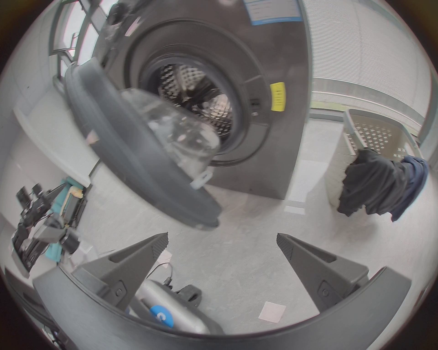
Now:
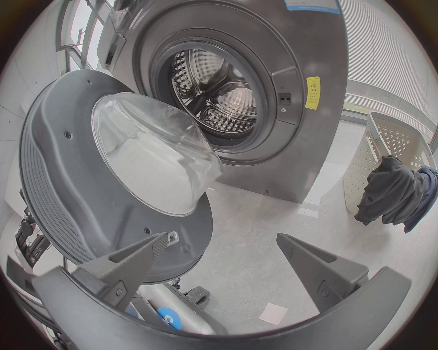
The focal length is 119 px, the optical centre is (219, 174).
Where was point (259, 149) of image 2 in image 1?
[238, 149]
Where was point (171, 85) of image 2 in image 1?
[159, 92]
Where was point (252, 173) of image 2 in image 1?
[235, 172]
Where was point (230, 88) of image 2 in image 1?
[215, 94]
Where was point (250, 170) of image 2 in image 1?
[233, 170]
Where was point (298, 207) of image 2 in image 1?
[282, 204]
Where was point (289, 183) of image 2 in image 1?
[269, 181]
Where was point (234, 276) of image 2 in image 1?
[223, 273]
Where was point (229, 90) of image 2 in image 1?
[214, 95]
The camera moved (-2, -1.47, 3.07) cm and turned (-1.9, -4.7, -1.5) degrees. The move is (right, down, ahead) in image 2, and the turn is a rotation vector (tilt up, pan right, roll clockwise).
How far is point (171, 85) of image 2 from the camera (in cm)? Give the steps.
In image 1: (159, 92)
Lens distortion: too large to triangulate
Depth ≈ 27.5 cm
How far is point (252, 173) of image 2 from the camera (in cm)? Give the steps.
In image 1: (235, 172)
Lens distortion: small
Corrected for the turn = (235, 172) rotated by (1.9, 4.7, 1.5) degrees = (245, 169)
Parallax in x = 245 − 252 = -7 px, too small to triangulate
Depth ≈ 41.8 cm
